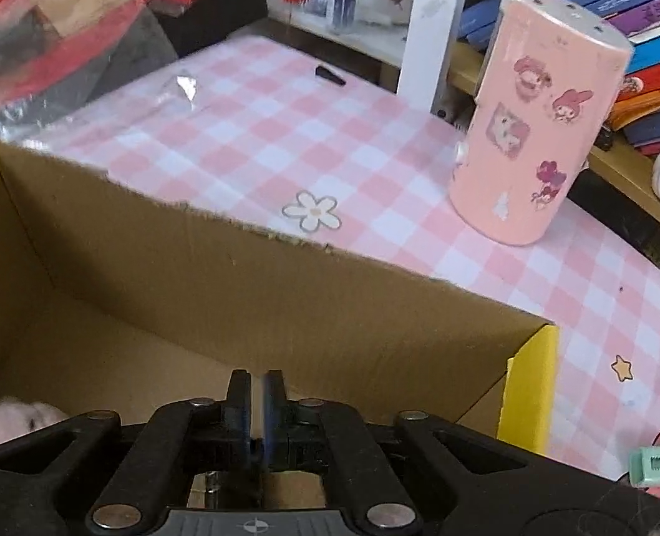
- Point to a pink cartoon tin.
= (531,118)
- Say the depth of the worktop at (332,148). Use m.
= 0.36
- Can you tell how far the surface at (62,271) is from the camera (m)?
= 0.22
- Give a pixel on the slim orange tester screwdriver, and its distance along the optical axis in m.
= not in frame
